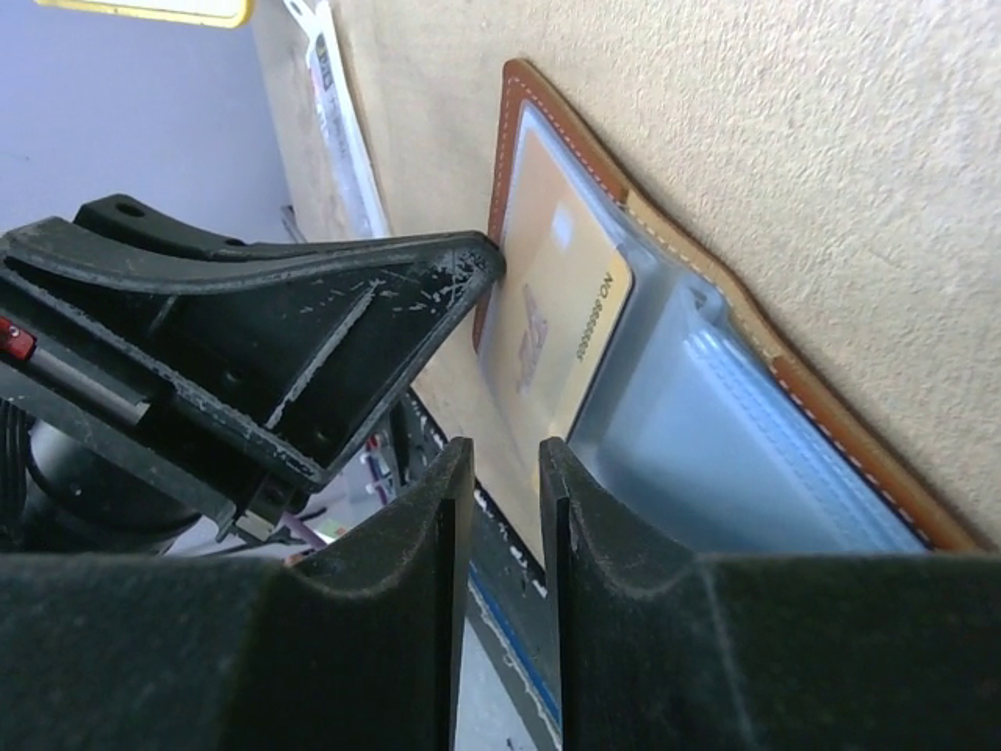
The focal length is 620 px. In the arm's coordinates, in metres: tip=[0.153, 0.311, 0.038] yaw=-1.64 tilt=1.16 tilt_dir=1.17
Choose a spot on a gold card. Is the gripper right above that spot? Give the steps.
Gold card: pixel (560, 296)
Where the gripper would land: (571, 429)
Gap right in the image ≈ -0.008 m
Gap up in the image ≈ 0.034 m
Image right, in the arm's axes = (cos(yaw), sin(yaw)) = (cos(-1.64), sin(-1.64)) = (-0.069, -0.998)
Image up, in the arm's axes = (-sin(yaw), cos(yaw)) = (0.998, -0.069)
Move = gap right * image right + gap up * image up = -0.008 * (-0.069, -0.998) + 0.034 * (0.998, -0.069) = (0.034, 0.006) m
Goal = tip + move = (0.153, 0.311) + (0.034, 0.006) = (0.187, 0.317) m
Length of the move = sqrt(0.034^2 + 0.006^2) = 0.035 m
Lined up (within 0.02 m)? 0.035 >= 0.02, so no
